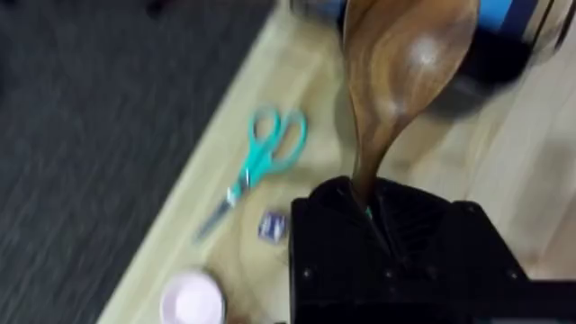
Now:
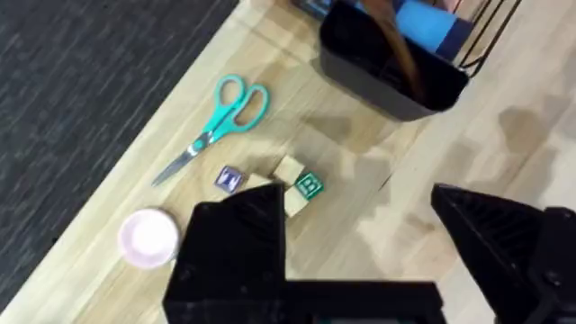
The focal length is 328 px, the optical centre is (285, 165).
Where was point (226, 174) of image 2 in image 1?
[270, 217]
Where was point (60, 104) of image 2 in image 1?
[114, 178]
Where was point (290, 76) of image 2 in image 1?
[326, 99]
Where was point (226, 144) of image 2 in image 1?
[264, 188]
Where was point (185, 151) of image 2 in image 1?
[225, 197]
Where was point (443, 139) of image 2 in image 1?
[529, 138]
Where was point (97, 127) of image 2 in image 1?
[148, 194]
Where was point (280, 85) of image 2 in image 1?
[317, 111]
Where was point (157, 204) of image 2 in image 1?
[200, 263]
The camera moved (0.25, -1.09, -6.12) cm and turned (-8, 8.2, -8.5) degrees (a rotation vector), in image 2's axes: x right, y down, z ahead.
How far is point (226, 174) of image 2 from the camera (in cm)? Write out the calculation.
Same point in image 1: (270, 217)
Lens distortion: small
Without the rotation = (270, 217) rotated by (8, -8.2, 8.5) degrees = (219, 165)
Shift in y = 165 - 174 = -9 px, too small to triangulate
Depth by eye ~ 43.2 cm
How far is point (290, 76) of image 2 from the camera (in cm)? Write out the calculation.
Same point in image 1: (326, 99)
Lens distortion: small
Without the rotation = (326, 99) rotated by (8, -8.2, 8.5) degrees = (293, 54)
Shift in y = 54 - 76 = -22 px
Pixels from centre = 54 - 165 = -111 px
Depth = (focal length * move down - pixels from centre * move ahead) / shift = (328 * (-1.09) - (-111) * (-6.12)) / (-22) = (-357.52 - 679.32) / (-22) = -1036.84 / (-22) = 47.1 cm
